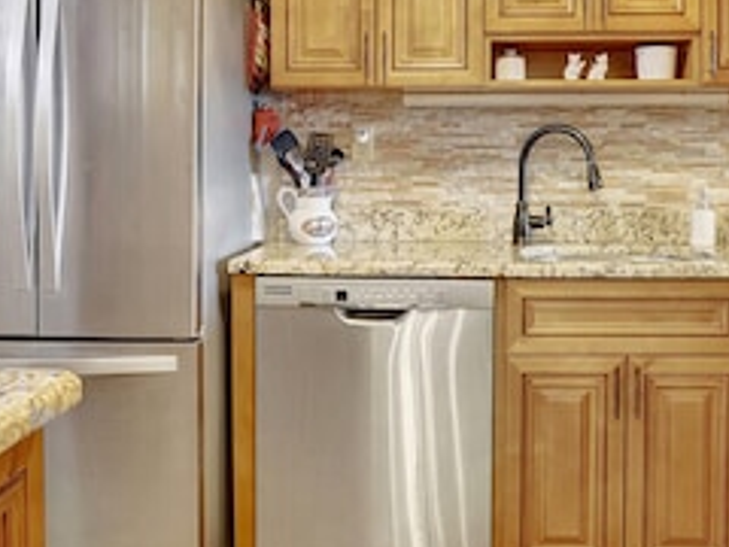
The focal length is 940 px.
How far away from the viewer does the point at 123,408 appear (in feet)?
7.97

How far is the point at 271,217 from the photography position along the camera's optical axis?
3119 mm

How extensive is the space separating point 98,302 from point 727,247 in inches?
73.6

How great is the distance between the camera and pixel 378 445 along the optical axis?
2.54 meters

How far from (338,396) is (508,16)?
1.18 metres

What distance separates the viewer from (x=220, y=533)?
2635 millimetres

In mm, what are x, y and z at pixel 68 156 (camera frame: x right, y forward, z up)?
(-713, 2336, 294)

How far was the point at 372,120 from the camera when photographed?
304cm

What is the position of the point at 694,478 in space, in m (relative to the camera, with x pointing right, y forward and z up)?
(0.86, 2.50, -0.52)

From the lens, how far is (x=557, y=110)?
9.72 ft

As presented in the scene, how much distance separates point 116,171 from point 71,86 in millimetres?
234

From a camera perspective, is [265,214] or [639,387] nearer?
[639,387]

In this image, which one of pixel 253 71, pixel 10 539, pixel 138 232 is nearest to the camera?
pixel 10 539

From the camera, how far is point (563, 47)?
9.29 ft

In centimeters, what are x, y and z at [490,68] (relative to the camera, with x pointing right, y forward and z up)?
(38, 271, 61)

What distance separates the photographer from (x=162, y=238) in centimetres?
236

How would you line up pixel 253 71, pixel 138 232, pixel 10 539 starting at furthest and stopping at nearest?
pixel 253 71, pixel 138 232, pixel 10 539

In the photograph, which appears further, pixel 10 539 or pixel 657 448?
pixel 657 448

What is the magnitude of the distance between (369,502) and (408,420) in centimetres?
24

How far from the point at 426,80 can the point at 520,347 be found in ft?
2.69

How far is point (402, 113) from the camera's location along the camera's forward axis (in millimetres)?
3026

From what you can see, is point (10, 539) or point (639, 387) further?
point (639, 387)

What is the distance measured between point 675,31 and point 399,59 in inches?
32.0
